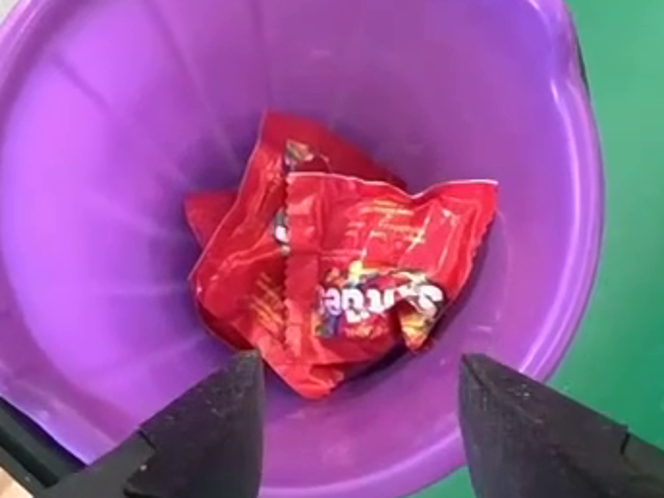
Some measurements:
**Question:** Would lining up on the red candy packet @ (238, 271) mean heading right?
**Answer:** no

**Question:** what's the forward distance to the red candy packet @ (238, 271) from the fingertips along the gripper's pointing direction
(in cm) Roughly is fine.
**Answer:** Close to 12 centimetres.

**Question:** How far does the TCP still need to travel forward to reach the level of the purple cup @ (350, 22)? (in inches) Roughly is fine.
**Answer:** Approx. 5 inches.

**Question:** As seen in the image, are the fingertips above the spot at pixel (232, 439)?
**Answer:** Yes.

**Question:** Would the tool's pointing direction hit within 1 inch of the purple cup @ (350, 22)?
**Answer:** no

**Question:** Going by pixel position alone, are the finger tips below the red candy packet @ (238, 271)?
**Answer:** Yes.

